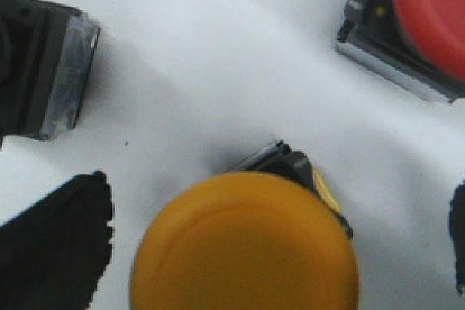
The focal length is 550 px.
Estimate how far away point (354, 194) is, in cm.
16.7
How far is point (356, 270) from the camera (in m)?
0.095
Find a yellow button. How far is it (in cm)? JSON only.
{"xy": [244, 277], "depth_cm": 9.1}
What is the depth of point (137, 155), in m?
0.167
